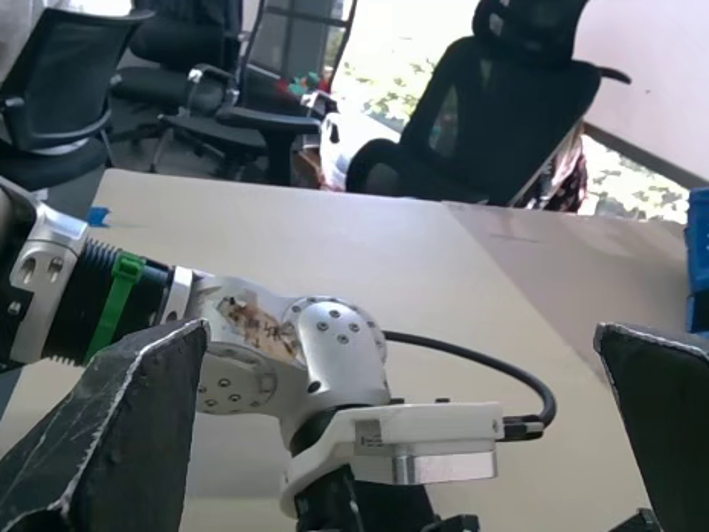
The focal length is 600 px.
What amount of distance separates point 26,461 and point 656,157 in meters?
1.141

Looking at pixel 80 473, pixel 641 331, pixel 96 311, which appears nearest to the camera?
pixel 80 473

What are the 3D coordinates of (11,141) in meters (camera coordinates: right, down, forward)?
(-0.776, -0.283, 1.359)

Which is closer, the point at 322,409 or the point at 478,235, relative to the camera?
the point at 322,409

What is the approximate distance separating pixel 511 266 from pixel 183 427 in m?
0.565

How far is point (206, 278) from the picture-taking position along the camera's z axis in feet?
0.944

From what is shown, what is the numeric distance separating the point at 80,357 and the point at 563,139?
1.054m

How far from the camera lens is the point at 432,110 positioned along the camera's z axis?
4.560 ft

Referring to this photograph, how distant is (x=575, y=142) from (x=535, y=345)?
0.846 meters

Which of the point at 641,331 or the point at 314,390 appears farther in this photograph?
the point at 314,390

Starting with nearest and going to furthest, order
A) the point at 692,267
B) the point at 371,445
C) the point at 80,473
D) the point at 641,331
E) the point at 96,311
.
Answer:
1. the point at 80,473
2. the point at 641,331
3. the point at 371,445
4. the point at 96,311
5. the point at 692,267

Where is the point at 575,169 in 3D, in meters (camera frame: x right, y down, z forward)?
(0.472, -0.204, 1.253)

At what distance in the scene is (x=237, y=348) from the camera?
265mm

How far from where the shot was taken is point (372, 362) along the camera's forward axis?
284mm

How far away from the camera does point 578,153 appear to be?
1237 mm

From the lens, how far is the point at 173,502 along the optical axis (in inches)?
3.14

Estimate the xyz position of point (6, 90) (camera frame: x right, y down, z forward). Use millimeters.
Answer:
(-758, -383, 1309)

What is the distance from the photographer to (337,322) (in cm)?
29.1

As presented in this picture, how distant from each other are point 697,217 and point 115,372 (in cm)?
68.9

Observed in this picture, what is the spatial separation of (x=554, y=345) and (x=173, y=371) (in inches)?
17.66

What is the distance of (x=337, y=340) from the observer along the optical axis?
284 millimetres

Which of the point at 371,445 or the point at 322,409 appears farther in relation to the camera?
the point at 322,409

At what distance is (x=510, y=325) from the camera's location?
1.659 ft
